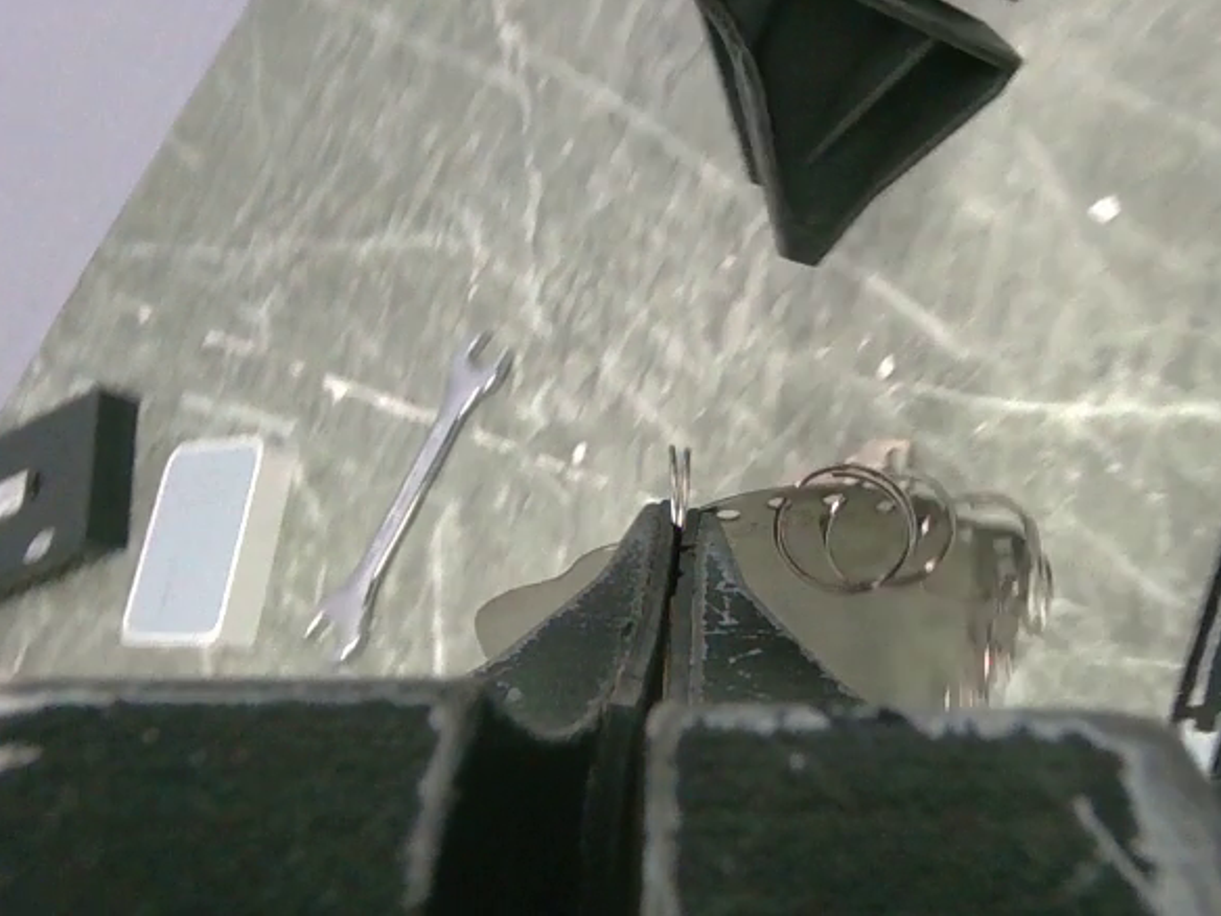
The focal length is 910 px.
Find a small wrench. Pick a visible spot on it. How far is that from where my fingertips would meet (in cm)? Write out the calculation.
Where the fingertips would meet: at (686, 526), depth ≈ 14.9 cm
Small wrench: at (346, 603), depth ≈ 42.7 cm
Ahead = object depth - fingertip depth = 42.7 - 14.9 = 27.8 cm
Right of the fingertips ≈ -17.3 cm
Down from the fingertips ≈ 7.0 cm
Total distance = √(ahead² + right² + down²) = √(27.8² + (-17.3)² + 7.0²) = 33.5 cm
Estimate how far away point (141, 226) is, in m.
0.612
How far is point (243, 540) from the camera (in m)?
0.445
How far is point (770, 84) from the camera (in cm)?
20.6
